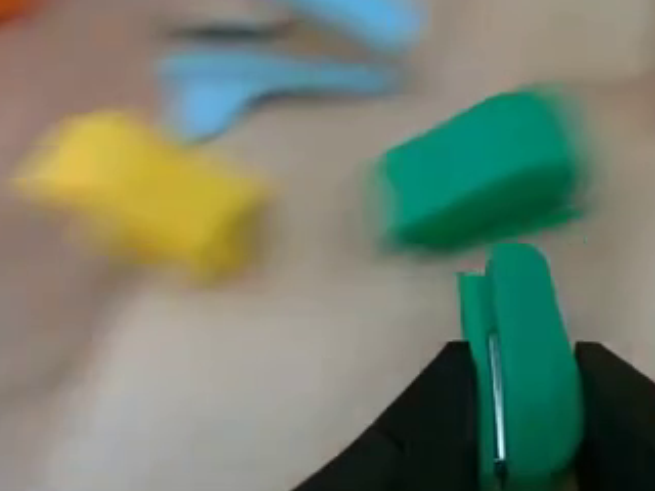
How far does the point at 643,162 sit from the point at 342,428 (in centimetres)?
6.9

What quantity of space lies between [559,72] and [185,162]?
7.2cm

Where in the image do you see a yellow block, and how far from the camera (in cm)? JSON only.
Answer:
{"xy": [142, 191], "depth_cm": 11.1}

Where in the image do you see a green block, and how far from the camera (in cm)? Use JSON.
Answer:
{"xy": [479, 170], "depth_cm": 10.0}

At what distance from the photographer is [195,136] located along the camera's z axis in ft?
0.448

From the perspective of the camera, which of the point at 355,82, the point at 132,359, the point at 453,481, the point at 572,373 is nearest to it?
the point at 453,481

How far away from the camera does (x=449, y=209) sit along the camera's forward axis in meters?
0.103

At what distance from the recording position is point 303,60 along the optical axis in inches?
5.51

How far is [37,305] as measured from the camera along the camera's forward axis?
12.3cm

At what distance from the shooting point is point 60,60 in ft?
0.519

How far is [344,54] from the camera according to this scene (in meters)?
0.139

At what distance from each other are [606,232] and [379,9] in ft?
0.223

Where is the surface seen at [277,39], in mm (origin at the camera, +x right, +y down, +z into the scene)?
(-10, -43, 144)

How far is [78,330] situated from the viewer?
0.117 metres

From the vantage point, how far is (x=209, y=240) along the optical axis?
113mm

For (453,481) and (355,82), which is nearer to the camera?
(453,481)

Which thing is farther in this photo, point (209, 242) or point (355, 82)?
point (355, 82)

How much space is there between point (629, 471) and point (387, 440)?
0.086 feet

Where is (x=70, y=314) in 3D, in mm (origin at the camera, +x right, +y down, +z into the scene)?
(-42, 12, 120)
